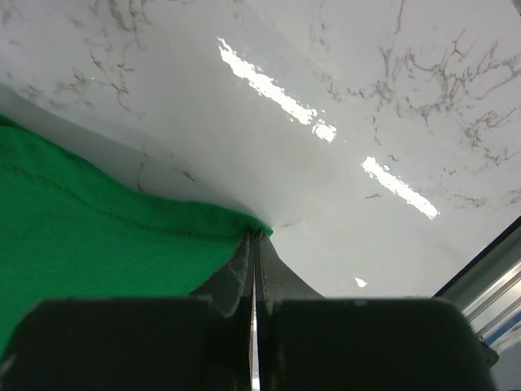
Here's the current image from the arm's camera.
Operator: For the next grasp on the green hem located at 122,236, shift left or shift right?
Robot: Left
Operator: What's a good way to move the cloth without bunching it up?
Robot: Pinch it lightly by its edge and move it slowly so the rest can follow without folding over.
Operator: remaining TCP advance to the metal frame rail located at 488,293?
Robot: 14 millimeters
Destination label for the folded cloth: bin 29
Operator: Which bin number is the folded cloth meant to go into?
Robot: The folded cloth should go into bin 29.
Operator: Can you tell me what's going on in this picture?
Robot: Dark gripper fingers are at the edge of a piece of green fabric lying on a shiny, pale surface with grey marble-like veins.
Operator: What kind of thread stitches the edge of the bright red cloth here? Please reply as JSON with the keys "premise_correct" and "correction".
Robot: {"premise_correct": false, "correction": "The cloth is green, not red; its stitching looks to be a similar green."}
